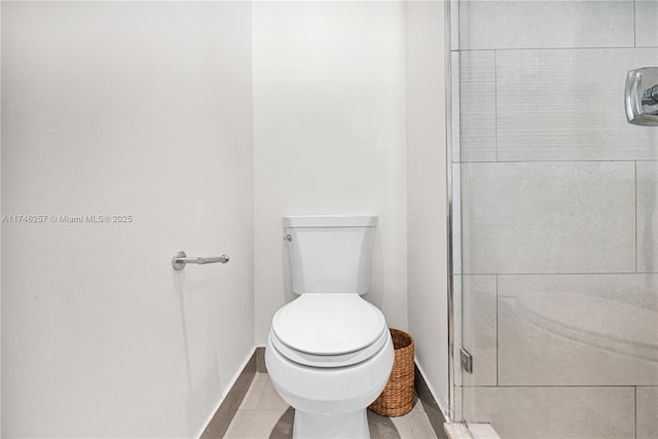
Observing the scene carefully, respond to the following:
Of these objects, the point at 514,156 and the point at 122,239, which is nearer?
the point at 122,239

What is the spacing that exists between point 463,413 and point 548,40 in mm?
1078

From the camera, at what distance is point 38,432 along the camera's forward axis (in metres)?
0.53

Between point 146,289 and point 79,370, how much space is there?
0.20 metres

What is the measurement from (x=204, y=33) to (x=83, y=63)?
0.59 m

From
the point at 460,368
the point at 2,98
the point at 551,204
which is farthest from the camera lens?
the point at 460,368

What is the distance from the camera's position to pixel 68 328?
571mm

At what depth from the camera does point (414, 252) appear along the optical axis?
1492 millimetres

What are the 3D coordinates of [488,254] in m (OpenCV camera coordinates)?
(0.47, 0.10, 1.00)

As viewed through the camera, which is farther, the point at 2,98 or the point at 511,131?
the point at 511,131

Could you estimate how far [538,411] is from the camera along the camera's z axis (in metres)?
0.90

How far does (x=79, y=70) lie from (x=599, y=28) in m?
1.09

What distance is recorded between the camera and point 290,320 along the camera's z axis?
1062 millimetres

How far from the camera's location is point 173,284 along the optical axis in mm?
867

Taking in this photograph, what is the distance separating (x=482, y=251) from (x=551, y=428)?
1.56 ft

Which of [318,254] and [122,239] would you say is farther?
[318,254]

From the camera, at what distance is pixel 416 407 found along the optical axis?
4.39 ft

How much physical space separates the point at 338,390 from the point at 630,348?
2.22 feet

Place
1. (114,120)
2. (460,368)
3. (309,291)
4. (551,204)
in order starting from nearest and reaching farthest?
(114,120) → (551,204) → (460,368) → (309,291)

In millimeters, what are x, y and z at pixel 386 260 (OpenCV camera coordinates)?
(273, 197, 1633)

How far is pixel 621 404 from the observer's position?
2.60 feet

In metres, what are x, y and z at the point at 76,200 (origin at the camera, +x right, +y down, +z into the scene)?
(-0.43, -0.03, 0.58)

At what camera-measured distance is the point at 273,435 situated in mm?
1152
